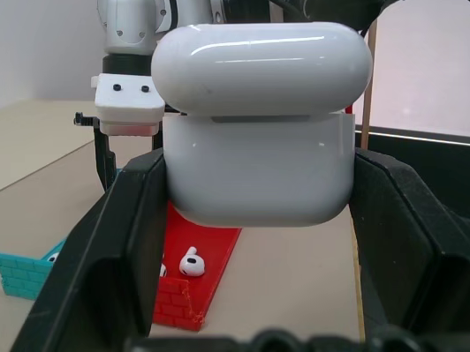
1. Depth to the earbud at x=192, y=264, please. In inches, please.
approx. 9.2 inches
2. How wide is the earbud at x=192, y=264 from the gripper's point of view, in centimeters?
approx. 1.6 centimeters
